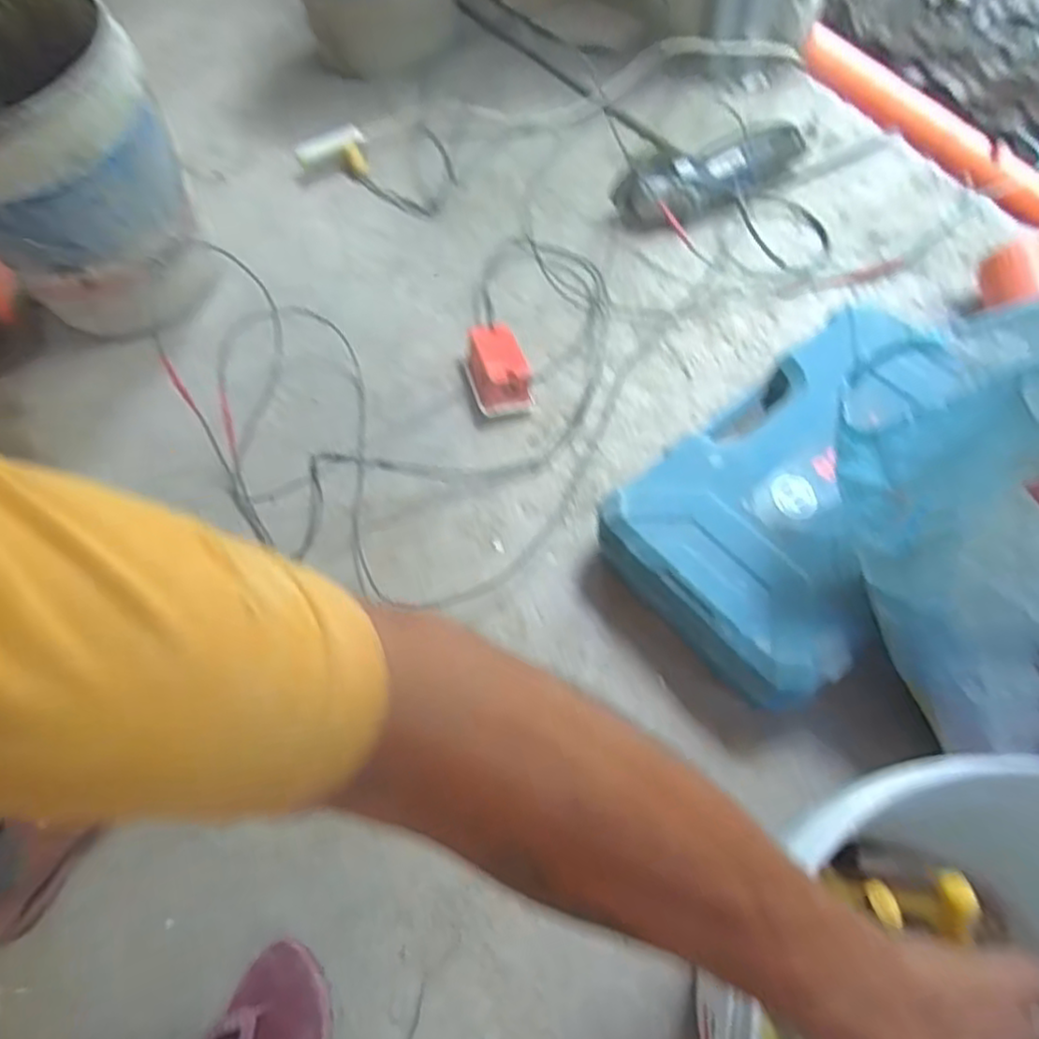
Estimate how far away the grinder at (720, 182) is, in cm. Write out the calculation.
Opposite edges: (613, 203), (806, 149)
Actual span ≈ 29.0 cm
Span in the image = √((806 - 613)² + (203 - 149)²) = 200 px
Focal length ≈ 690 px
Depth = focal length × actual span / span in the image = 690 × 29.0 / 200 = 100.0 cm
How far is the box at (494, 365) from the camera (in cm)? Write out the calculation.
Opposite edges: (499, 322), (499, 418)
Actual span ≈ 12.3 cm
Span in the image = 418 - 322 = 96 px
Depth = focal length × actual span / span in the image = 690 × 12.3 / 96 = 88.4 cm
